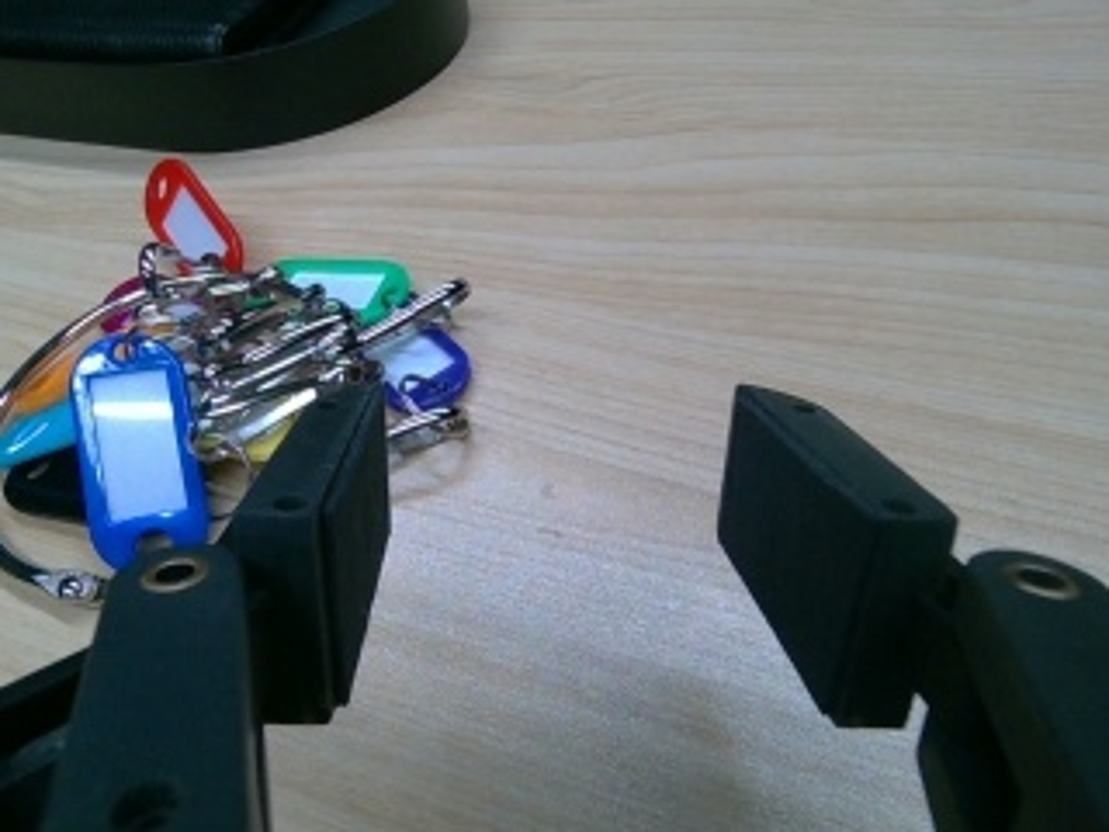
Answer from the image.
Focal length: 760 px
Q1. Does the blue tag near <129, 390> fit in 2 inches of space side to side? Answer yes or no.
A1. Yes

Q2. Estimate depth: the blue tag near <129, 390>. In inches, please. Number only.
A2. 5.8

